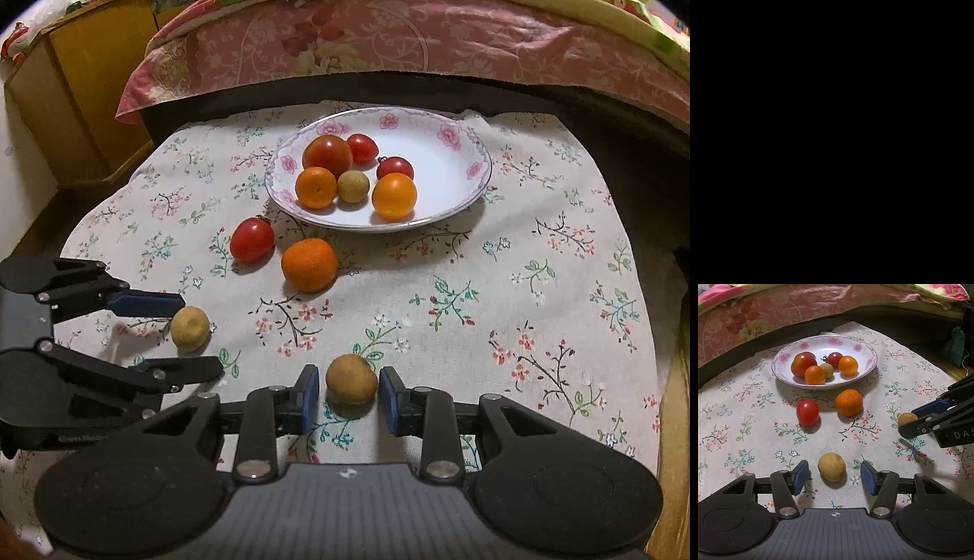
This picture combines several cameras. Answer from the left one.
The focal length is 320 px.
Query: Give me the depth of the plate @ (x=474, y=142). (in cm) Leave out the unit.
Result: 23.9
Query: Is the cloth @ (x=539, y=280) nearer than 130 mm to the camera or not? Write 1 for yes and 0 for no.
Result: 0
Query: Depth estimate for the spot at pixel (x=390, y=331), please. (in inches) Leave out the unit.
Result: 7.5
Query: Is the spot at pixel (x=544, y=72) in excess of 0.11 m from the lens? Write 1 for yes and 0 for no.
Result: 1
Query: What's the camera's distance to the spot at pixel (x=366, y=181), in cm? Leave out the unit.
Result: 23.6
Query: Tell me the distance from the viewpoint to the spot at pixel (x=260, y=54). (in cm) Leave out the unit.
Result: 32.1
